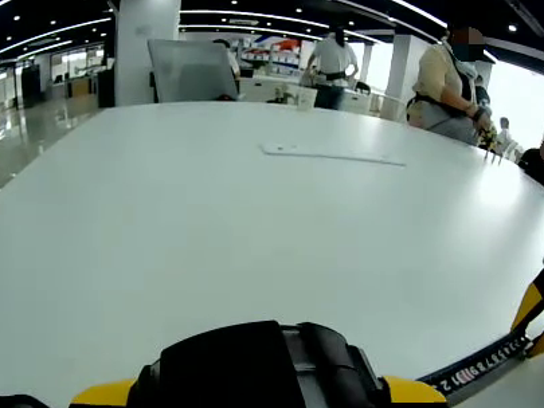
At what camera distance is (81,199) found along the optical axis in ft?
0.964

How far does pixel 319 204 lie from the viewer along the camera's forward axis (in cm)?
33.9

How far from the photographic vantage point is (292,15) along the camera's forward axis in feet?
17.278

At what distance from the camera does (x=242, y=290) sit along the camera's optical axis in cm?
20.0

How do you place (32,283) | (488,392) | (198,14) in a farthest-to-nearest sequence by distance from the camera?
(198,14) → (32,283) → (488,392)

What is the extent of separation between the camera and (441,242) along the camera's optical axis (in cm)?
30.2

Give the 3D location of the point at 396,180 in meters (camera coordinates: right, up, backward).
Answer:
(0.220, 0.048, -0.470)

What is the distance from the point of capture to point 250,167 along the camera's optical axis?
1.380 ft

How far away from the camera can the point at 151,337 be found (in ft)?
0.496

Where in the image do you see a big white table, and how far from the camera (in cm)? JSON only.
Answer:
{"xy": [179, 220], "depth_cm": 27.3}

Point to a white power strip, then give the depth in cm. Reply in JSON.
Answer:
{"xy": [333, 155], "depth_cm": 53.5}

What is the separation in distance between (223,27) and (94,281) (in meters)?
6.740

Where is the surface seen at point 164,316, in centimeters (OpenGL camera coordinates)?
(-7.2, -7.2, -16.8)

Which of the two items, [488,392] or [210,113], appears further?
[210,113]

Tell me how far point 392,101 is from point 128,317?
5.651 meters

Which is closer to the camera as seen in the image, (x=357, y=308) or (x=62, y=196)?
(x=357, y=308)

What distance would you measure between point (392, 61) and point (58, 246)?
6.337 metres

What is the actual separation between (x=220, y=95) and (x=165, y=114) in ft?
1.776

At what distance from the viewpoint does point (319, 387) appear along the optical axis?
58mm
